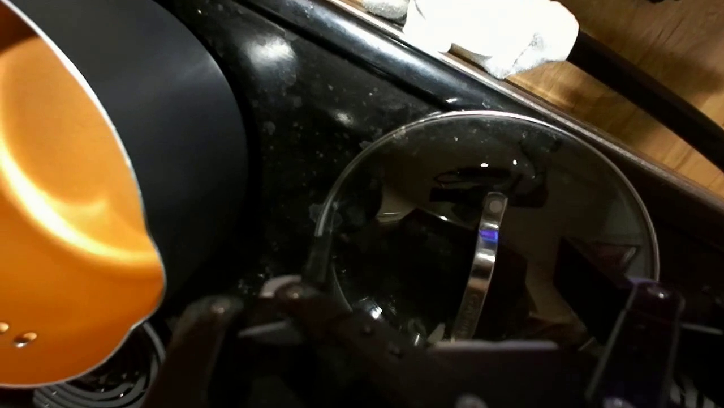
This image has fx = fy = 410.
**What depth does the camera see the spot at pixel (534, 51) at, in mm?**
approximately 324 millimeters

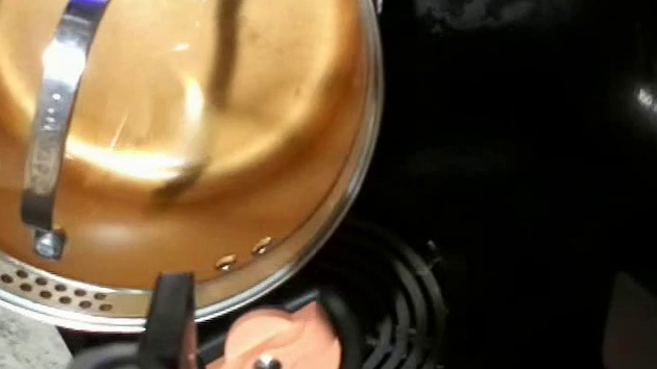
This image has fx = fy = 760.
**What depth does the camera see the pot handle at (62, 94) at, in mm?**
approximately 248 millimeters

